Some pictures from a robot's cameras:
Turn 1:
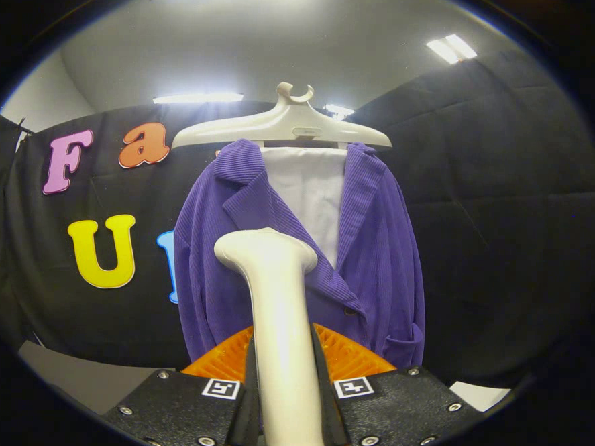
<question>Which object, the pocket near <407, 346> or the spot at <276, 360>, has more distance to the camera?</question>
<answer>the pocket near <407, 346></answer>
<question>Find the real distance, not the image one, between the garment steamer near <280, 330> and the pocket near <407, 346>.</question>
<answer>30.9 centimeters</answer>
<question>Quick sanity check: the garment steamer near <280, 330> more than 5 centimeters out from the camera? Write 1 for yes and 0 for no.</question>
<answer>1</answer>
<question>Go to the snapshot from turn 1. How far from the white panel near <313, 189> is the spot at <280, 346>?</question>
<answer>23.6 centimeters</answer>
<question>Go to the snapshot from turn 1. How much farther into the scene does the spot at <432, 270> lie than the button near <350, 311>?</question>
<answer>41.1 centimeters</answer>
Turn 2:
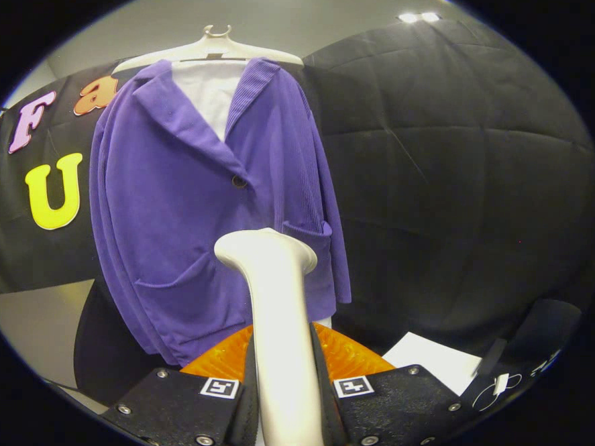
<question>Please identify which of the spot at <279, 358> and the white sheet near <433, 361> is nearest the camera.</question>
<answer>the spot at <279, 358></answer>
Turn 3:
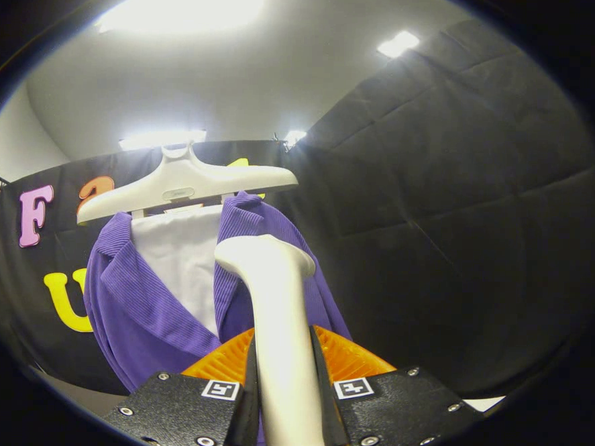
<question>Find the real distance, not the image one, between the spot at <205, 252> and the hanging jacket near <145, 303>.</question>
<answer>11.1 centimeters</answer>
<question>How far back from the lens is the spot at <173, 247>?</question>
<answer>25.3 centimeters</answer>
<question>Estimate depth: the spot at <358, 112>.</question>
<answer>70.5 centimeters</answer>
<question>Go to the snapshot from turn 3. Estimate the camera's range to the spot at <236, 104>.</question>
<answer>232.8 centimeters</answer>
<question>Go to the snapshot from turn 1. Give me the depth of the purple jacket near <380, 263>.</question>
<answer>29.4 centimeters</answer>
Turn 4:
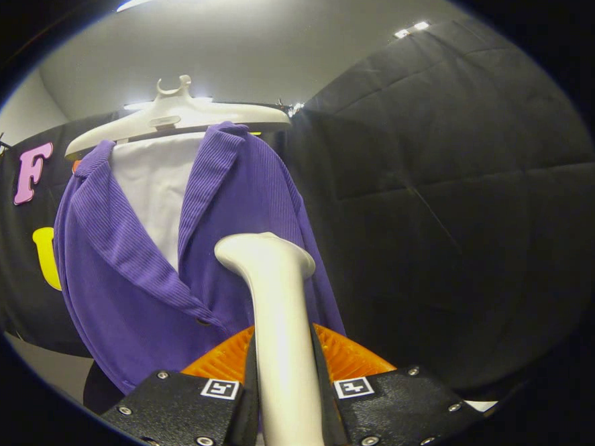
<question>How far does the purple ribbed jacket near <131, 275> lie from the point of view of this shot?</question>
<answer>16.8 centimeters</answer>
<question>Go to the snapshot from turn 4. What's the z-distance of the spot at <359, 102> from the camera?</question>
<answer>66.8 centimeters</answer>
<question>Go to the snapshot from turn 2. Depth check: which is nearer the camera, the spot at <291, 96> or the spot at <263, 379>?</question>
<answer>the spot at <263, 379></answer>
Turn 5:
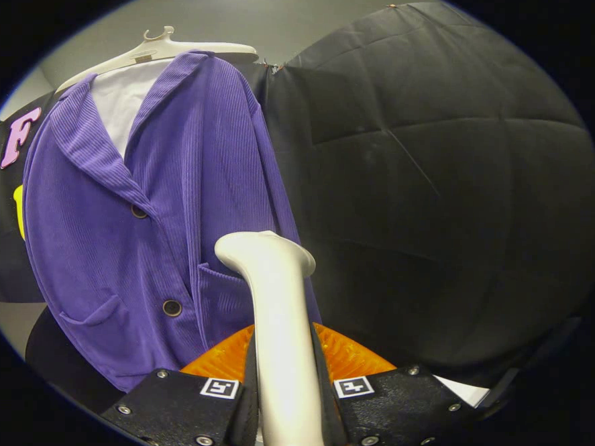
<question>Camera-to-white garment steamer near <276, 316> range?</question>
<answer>11.7 centimeters</answer>
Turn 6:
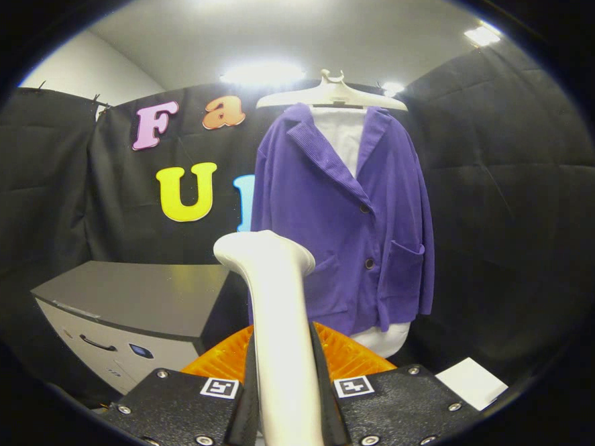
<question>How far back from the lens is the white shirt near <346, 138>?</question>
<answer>43.8 centimeters</answer>
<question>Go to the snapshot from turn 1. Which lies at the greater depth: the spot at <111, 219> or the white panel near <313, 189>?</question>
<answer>the spot at <111, 219></answer>
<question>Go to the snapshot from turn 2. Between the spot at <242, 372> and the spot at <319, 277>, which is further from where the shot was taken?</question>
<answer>the spot at <319, 277></answer>
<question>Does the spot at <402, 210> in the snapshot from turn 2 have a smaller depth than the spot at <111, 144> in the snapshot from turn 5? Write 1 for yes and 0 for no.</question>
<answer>0</answer>
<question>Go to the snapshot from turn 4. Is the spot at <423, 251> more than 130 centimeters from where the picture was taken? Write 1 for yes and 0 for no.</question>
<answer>0</answer>
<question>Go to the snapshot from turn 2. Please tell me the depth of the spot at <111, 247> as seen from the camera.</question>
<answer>22.5 centimeters</answer>
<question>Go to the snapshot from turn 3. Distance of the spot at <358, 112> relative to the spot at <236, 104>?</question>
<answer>227.7 centimeters</answer>
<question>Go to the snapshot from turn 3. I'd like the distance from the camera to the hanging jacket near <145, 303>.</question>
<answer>19.7 centimeters</answer>
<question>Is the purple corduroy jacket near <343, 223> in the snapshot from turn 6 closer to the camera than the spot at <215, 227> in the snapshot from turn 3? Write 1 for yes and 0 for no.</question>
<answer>0</answer>
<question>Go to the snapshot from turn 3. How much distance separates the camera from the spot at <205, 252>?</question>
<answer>26.6 centimeters</answer>
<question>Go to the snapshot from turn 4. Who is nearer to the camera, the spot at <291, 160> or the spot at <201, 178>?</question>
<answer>the spot at <201, 178></answer>
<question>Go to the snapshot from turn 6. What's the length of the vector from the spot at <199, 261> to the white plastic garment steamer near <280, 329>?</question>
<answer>98.6 centimeters</answer>
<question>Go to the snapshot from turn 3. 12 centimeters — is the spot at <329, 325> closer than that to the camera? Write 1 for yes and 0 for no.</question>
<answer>0</answer>
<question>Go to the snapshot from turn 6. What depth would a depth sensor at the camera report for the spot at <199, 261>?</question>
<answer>97.1 centimeters</answer>
